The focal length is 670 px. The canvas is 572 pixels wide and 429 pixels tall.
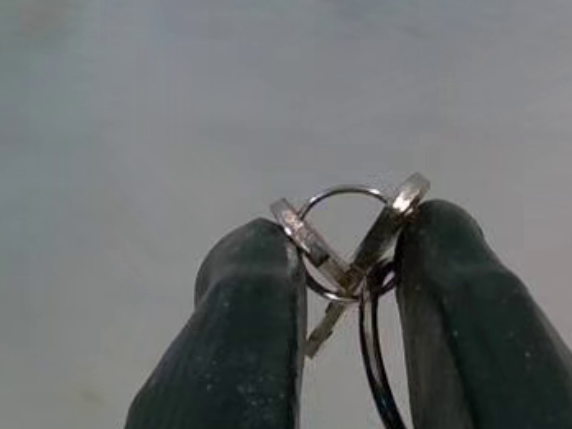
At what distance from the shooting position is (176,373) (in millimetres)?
66

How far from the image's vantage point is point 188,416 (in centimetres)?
6.1

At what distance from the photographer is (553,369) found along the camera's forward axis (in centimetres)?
6.3

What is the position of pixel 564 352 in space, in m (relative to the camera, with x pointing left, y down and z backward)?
(-0.028, 0.014, -0.066)

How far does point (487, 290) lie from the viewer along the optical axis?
0.07 m

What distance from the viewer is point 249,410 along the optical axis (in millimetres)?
61

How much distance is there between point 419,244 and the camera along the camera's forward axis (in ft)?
0.29

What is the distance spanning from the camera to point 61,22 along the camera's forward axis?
0.693 ft

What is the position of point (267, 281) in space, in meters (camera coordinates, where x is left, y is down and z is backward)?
(0.002, 0.008, -0.079)

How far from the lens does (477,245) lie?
0.278 feet

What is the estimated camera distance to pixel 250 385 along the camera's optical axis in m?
0.06

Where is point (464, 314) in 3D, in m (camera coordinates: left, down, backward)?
(-0.019, 0.011, -0.070)
